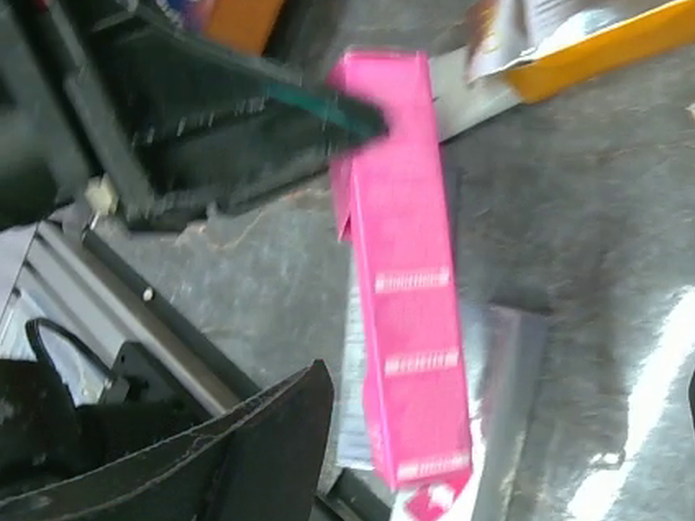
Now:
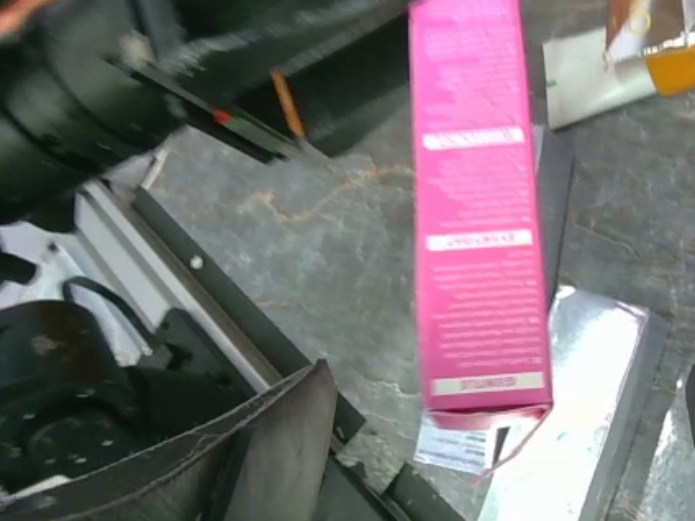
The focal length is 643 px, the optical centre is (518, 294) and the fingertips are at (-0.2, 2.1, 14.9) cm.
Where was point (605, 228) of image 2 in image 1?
[491, 234]
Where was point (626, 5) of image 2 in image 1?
[481, 26]
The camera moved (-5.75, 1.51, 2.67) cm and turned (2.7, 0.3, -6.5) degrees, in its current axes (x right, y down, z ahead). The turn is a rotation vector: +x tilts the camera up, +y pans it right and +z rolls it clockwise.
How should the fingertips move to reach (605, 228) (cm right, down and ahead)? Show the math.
Same point in image 1: (491, 234)
Lens distortion: small
Corrected for the turn = (491, 234) rotated by (-2.7, -0.3, 6.5) degrees = (493, 262)
Parallax in x = 493 - 605 = -112 px
Pixels from centre = 493 - 518 = -25 px
Depth = (focal length * move right - pixels from centre * move ahead) / parallax = (643 * (-5.75) - (-25) * 2.67) / (-112) = (-3697.25 - (-66.75)) / (-112) = -3630.5 / (-112) = 32.4 cm
Right of the camera = (x - centre x) * depth / focal length = (605 - 518) * 32.4 / 643 = 4.4 cm
Down from the camera = (y - centre y) * depth / focal length = (228 - 294) * 32.4 / 643 = -3.3 cm
From the fingertips = (right, down, depth) - fingertips = (4.4, -3.3, 32.4) - (-0.2, 2.1, 14.9) = (4.6, -5.4, 17.5) cm
If I closed now, would that point be between the fingertips? no
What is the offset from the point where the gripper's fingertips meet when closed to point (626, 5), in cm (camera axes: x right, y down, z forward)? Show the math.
Same point in image 1: (481, 26)
Lens distortion: small
Corrected for the turn = (481, 26) rotated by (-2.7, -0.3, 6.5) degrees = (507, 58)
Parallax in x = 507 - 626 = -119 px
Pixels from centre = 507 - 518 = -11 px
Depth = (focal length * move right - pixels from centre * move ahead) / parallax = (643 * (-5.75) - (-11) * 2.67) / (-119) = (-3697.25 - (-29.37)) / (-119) = -3667.88 / (-119) = 30.8 cm
Right of the camera ≈ 5.3 cm
Down from the camera ≈ -14.0 cm
From the fingertips = (right, down, depth) - fingertips = (5.3, -14.0, 30.8) - (-0.2, 2.1, 14.9) = (5.5, -16.1, 15.9) cm
If I closed now, would that point be between the fingertips? no
